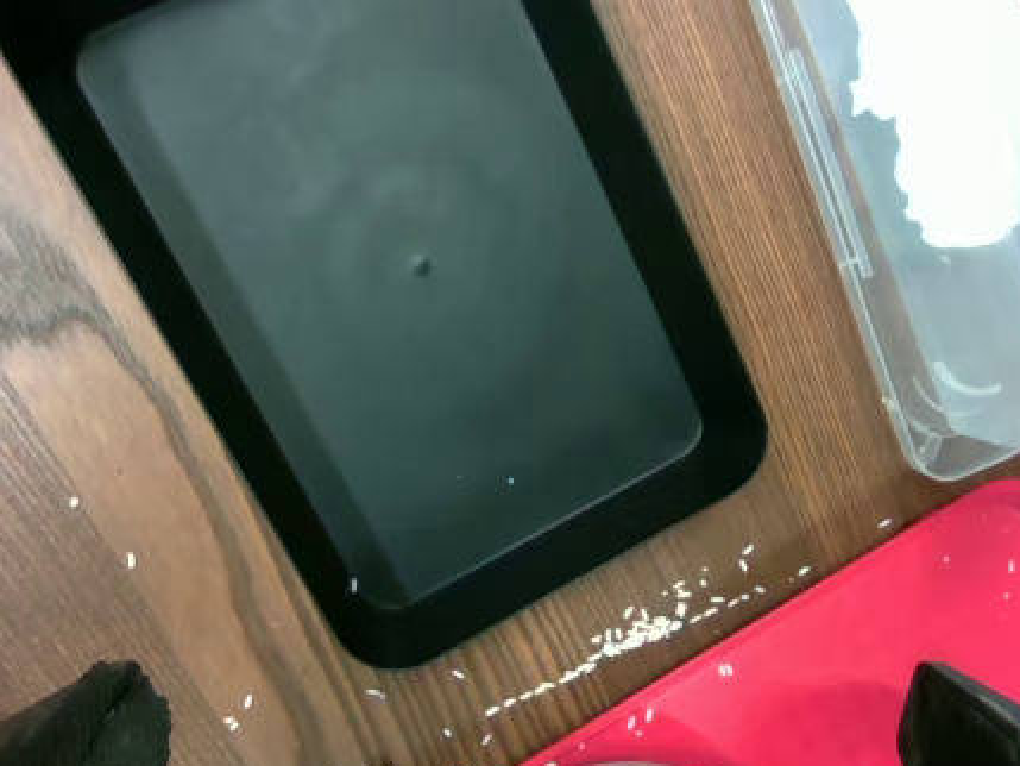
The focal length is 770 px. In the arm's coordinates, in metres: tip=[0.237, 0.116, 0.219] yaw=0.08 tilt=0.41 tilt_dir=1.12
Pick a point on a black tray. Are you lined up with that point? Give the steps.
Black tray: pixel (381, 201)
Spot straight below the gripper: (413, 453)
Gap right in the image: about -0.012 m
Gap up in the image: about 0.101 m
Image right, in the arm's axes = (cos(yaw), sin(yaw)) = (cos(0.08), sin(0.08)) = (0.997, 0.080)
Image up, in the arm's axes = (-sin(yaw), cos(yaw)) = (-0.080, 0.997)
Move = gap right * image right + gap up * image up = -0.012 * (0.997, 0.080) + 0.101 * (-0.080, 0.997) = (-0.020, 0.100) m
Target = tip + move = (0.237, 0.116) + (-0.020, 0.100) = (0.217, 0.216) m
Length of the move = sqrt((-0.020)^2 + 0.100^2) = 0.102 m
Lined up (within 0.02 m)? 0.102 >= 0.02, so no
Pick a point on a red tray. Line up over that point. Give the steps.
Red tray: pixel (973, 595)
Spot straight below the gripper: (413, 453)
Gap right in the image: about 0.281 m
Gap up in the image: about -0.080 m
Image right, in the arm's axes = (cos(yaw), sin(yaw)) = (cos(0.08), sin(0.08)) = (0.997, 0.080)
Image up, in the arm's axes = (-sin(yaw), cos(yaw)) = (-0.080, 0.997)
Move = gap right * image right + gap up * image up = 0.281 * (0.997, 0.080) + (-0.080) * (-0.080, 0.997) = (0.287, -0.057) m
Target = tip + move = (0.237, 0.116) + (0.287, -0.057) = (0.524, 0.059) m
Length of the move = sqrt(0.287^2 + (-0.057)^2) = 0.293 m
Lined up before the move (within 0.02 m)? 0.293 >= 0.02, so no
